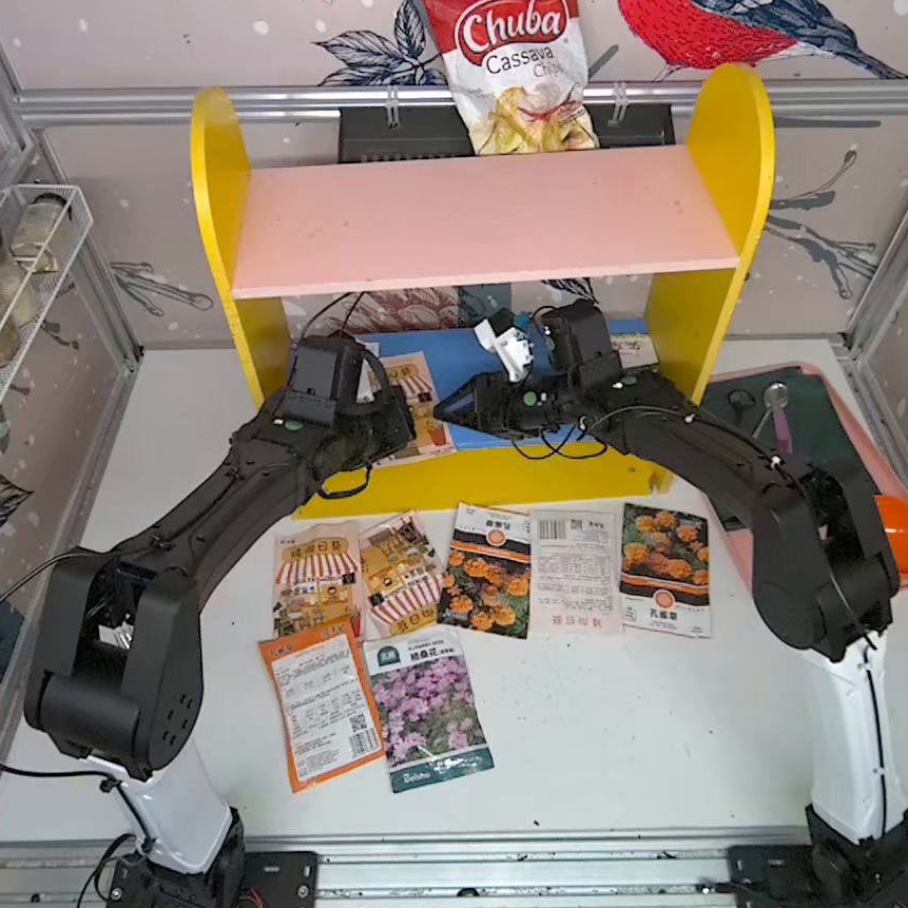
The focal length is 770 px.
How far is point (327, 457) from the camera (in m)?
0.68
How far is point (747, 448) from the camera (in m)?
0.64
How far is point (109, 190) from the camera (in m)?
1.07
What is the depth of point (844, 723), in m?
0.61
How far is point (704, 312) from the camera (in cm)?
79.9
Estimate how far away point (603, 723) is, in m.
0.85
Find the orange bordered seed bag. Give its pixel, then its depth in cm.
(329, 722), 85.2 cm
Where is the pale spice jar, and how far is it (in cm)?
(39, 231), 87.2 cm
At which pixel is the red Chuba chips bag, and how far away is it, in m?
(509, 32), 0.834 m
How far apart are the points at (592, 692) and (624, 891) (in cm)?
19.6
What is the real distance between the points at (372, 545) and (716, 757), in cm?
47.0
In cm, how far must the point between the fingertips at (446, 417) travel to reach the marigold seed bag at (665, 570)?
34.2
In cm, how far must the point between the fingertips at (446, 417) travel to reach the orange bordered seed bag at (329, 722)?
37.1
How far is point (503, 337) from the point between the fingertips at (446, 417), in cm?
12.0
